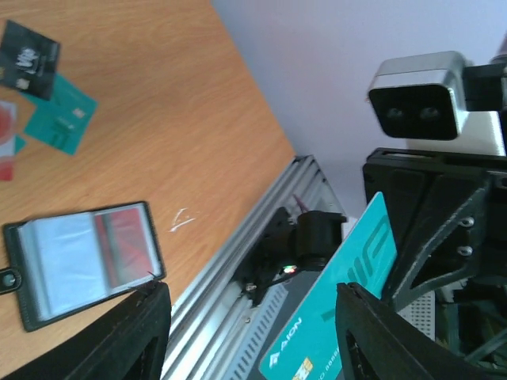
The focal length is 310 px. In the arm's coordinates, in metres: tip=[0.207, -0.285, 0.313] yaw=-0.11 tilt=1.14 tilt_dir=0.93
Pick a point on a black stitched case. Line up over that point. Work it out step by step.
Black stitched case: pixel (32, 322)
Going straight down, the gripper lands at: (6, 319)
Offset right in the picture ~ 0.020 m
Offset up in the picture ~ -0.003 m
Picture right, in the arm's axes = (cos(yaw), sin(yaw)) = (cos(-0.11), sin(-0.11)) = (0.994, -0.110)
Picture up, in the arm's axes = (-sin(yaw), cos(yaw)) = (0.110, 0.994)
Move = offset right * picture right + offset up * picture up = 0.020 * (0.994, -0.110) + (-0.003) * (0.110, 0.994) = (0.020, -0.005) m
Target = tip + move = (0.207, -0.285) + (0.020, -0.005) = (0.227, -0.290) m
Distance to move = sqrt(0.020**2 + (-0.005)**2) = 0.021 m
Lined up before the move (within 0.02 m)? 0.021 >= 0.02, so no
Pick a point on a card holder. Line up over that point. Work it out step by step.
Card holder: pixel (28, 304)
Going straight down, the gripper lands at: (6, 319)
Offset right in the picture ~ 0.012 m
Offset up in the picture ~ 0.013 m
Picture right, in the arm's axes = (cos(yaw), sin(yaw)) = (cos(-0.11), sin(-0.11)) = (0.994, -0.110)
Picture up, in the arm's axes = (-sin(yaw), cos(yaw)) = (0.110, 0.994)
Move = offset right * picture right + offset up * picture up = 0.012 * (0.994, -0.110) + 0.013 * (0.110, 0.994) = (0.013, 0.012) m
Target = tip + move = (0.207, -0.285) + (0.013, 0.012) = (0.220, -0.273) m
Distance to move = sqrt(0.013**2 + 0.012**2) = 0.018 m
Lined up before the move (within 0.02 m)? 0.018 < 0.02, so yes
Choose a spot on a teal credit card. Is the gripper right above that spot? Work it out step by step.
Teal credit card: pixel (303, 352)
Going straight down, the gripper lands at: (6, 319)
Offset right in the picture ~ 0.031 m
Offset up in the picture ~ -0.017 m
Picture right, in the arm's axes = (cos(yaw), sin(yaw)) = (cos(-0.11), sin(-0.11)) = (0.994, -0.110)
Picture up, in the arm's axes = (-sin(yaw), cos(yaw)) = (0.110, 0.994)
Move = offset right * picture right + offset up * picture up = 0.031 * (0.994, -0.110) + (-0.017) * (0.110, 0.994) = (0.029, -0.020) m
Target = tip + move = (0.207, -0.285) + (0.029, -0.020) = (0.236, -0.305) m
Distance to move = sqrt(0.029**2 + (-0.020)**2) = 0.035 m
Lined up (within 0.02 m)? 0.035 >= 0.02, so no
